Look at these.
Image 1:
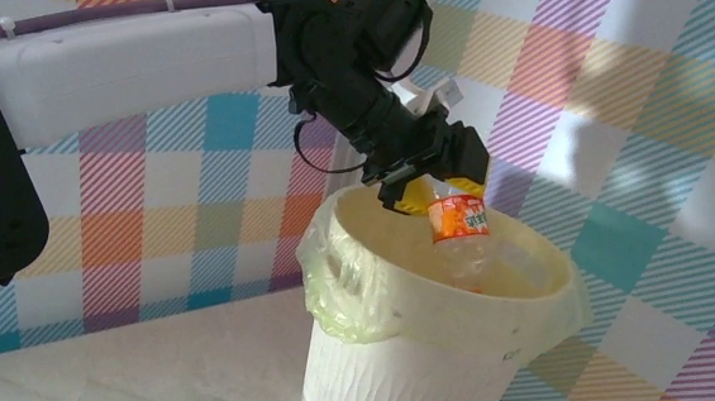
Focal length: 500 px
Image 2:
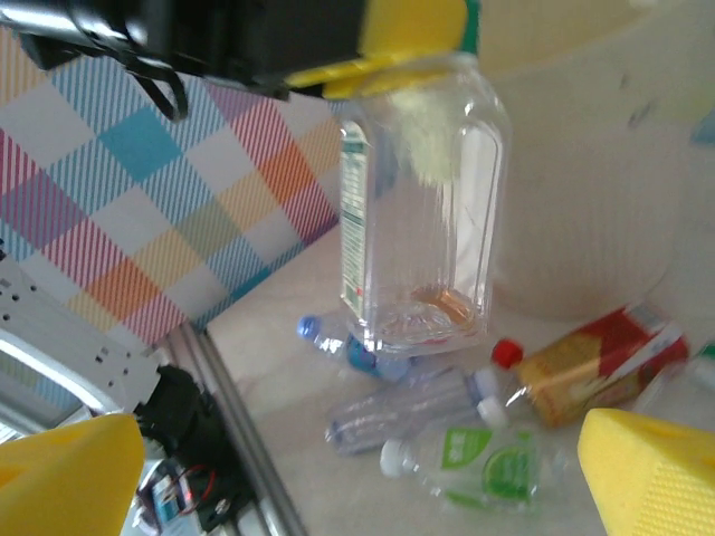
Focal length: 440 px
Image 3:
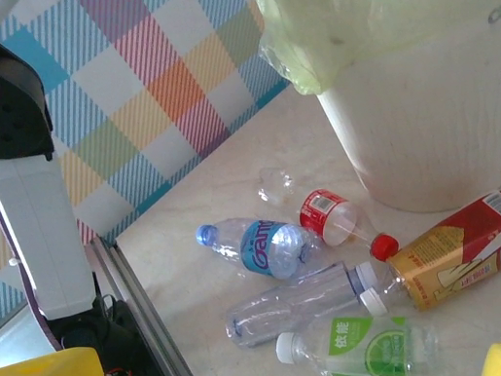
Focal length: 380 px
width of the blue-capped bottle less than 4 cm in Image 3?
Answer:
nope
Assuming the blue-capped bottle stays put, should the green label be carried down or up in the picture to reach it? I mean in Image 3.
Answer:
up
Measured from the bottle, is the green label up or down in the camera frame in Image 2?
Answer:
up
